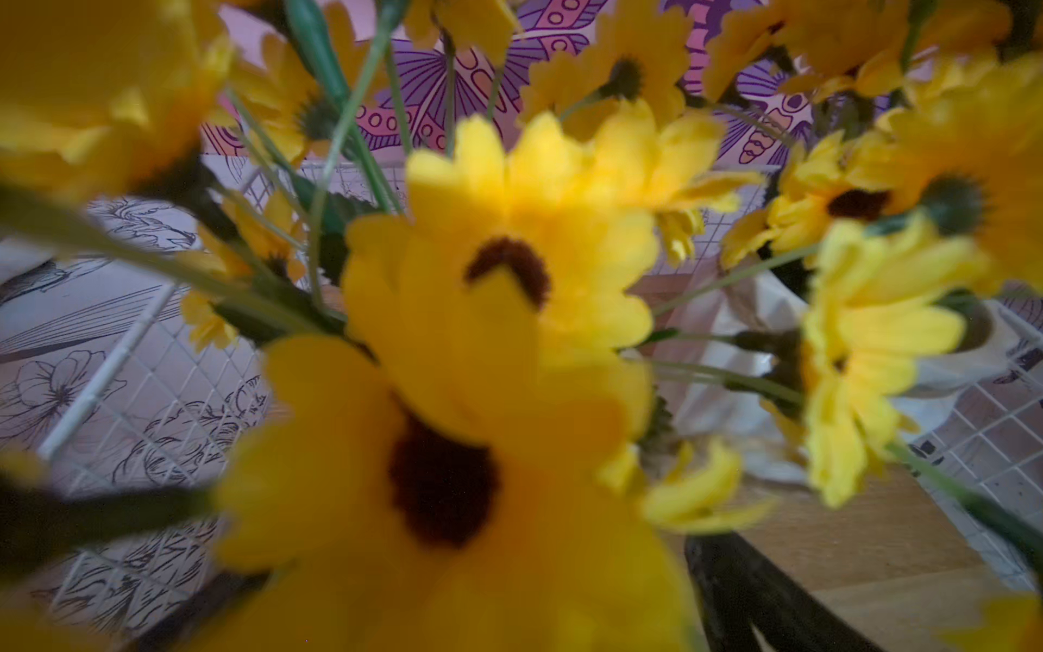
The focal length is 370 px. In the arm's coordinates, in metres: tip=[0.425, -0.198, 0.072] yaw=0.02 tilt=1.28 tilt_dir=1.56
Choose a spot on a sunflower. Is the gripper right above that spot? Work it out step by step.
Sunflower: at (925, 159)
Spot straight below the gripper: (492, 581)
Gap right in the image ≈ 0.086 m
Gap up in the image ≈ 0.045 m
Image right, in the arm's axes = (cos(yaw), sin(yaw)) = (cos(0.02), sin(0.02)) = (1.000, 0.020)
Image up, in the arm's axes = (-sin(yaw), cos(yaw)) = (-0.020, 1.000)
Move = gap right × image right + gap up × image up = 0.086 × (1.000, 0.020) + 0.045 × (-0.020, 1.000) = (0.085, 0.047) m
Goal = tip + move = (0.425, -0.198) + (0.085, 0.047) = (0.510, -0.151) m
Length of the move = √(0.085² + 0.047²) = 0.097 m
Lined up (within 0.02 m)? 0.097 ≥ 0.02, so no
